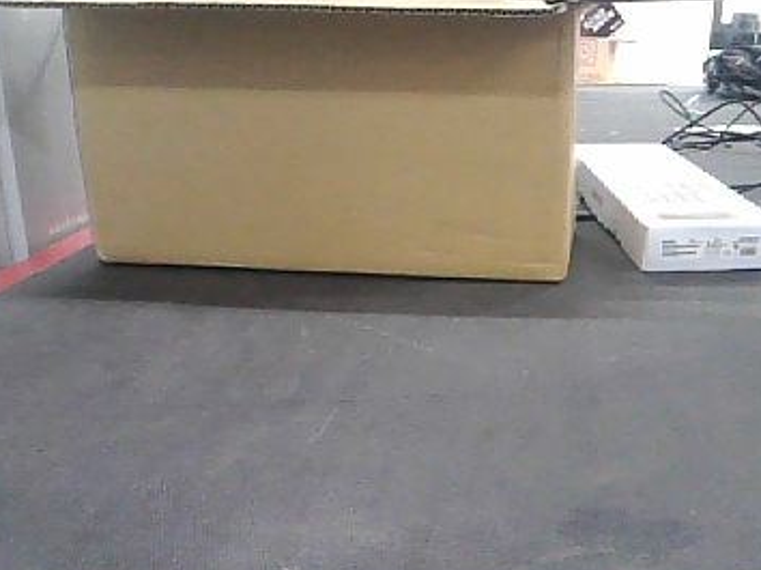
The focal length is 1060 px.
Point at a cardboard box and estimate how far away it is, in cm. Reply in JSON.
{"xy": [325, 134], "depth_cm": 95.9}
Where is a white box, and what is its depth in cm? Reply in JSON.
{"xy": [680, 207], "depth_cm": 110.4}
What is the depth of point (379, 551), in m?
0.514
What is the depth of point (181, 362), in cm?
77.5
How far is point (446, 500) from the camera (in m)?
0.566
